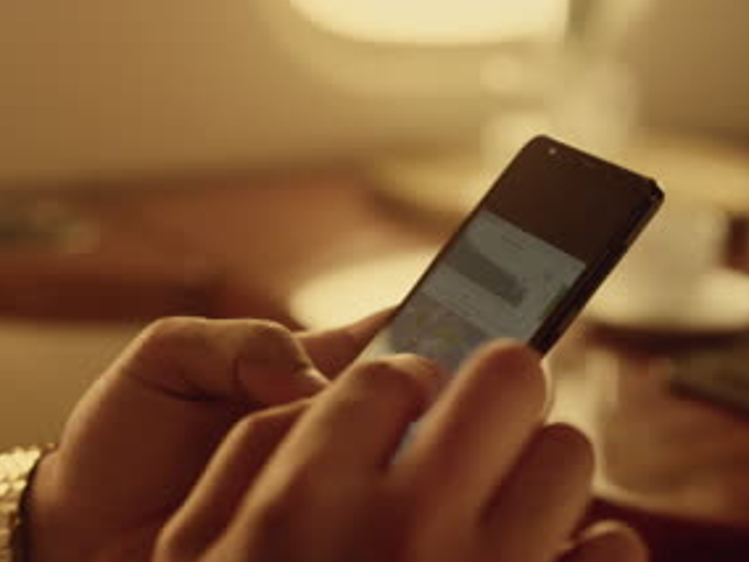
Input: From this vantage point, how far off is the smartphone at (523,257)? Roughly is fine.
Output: I'd say 0.90 meters.
